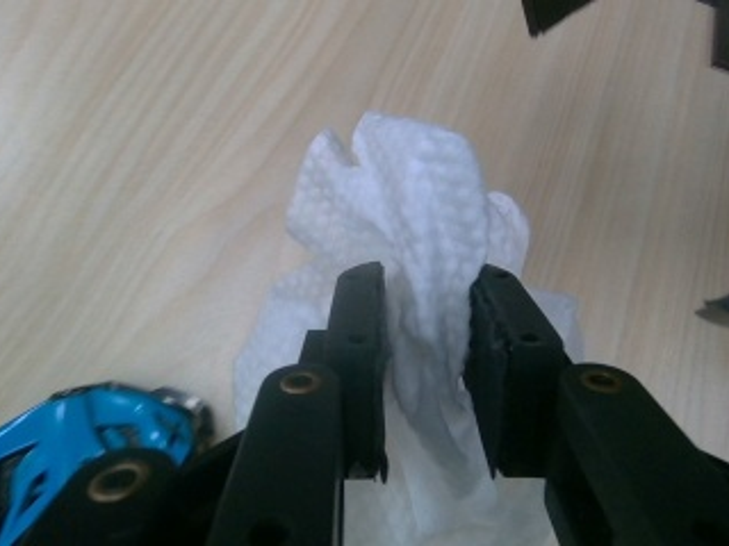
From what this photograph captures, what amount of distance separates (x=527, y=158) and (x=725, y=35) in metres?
0.131

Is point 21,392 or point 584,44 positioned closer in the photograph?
point 21,392

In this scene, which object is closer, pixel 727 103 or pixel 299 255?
pixel 299 255

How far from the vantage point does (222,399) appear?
157 mm

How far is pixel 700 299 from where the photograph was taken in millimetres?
184

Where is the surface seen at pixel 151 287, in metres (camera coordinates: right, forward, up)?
(-0.071, 0.167, -0.005)

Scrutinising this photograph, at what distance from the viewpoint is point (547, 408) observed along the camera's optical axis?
6.8 centimetres

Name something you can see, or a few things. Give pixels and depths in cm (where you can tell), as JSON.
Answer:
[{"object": "wipe", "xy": [406, 192]}, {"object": "car", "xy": [39, 456], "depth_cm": 12.9}]

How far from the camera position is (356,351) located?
0.070 meters

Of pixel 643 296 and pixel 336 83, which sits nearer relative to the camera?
pixel 643 296

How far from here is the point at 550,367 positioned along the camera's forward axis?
6.8 cm

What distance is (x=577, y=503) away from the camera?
0.195 ft

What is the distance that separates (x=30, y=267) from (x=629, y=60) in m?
0.258

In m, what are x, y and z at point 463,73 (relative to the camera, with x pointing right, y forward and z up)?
(0.043, 0.211, 0.086)

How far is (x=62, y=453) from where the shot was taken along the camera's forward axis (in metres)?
0.129

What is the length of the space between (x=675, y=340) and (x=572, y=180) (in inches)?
2.81

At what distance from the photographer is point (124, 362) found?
0.158 m

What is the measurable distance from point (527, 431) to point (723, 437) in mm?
144
